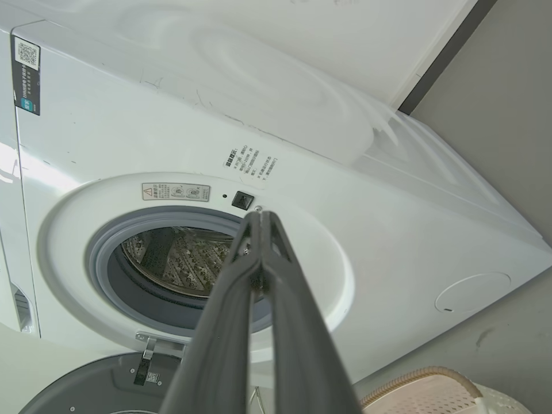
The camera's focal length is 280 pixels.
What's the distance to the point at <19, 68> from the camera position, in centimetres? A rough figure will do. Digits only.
23

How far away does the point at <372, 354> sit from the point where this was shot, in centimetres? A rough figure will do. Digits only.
59

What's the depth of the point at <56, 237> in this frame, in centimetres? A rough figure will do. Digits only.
38

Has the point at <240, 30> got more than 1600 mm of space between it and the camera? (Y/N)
N

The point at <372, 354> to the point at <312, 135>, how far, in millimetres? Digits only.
492

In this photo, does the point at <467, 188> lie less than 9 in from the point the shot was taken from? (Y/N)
N

